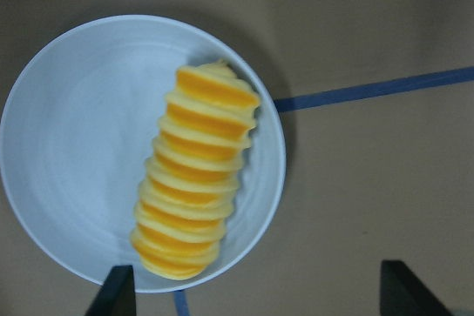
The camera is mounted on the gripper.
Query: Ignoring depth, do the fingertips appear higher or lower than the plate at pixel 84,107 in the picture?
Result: lower
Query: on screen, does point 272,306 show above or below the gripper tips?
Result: below
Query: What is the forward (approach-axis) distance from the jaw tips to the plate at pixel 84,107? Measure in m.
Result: 0.145
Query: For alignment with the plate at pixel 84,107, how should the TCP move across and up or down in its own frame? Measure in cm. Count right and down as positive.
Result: [-11.5, -5.5]
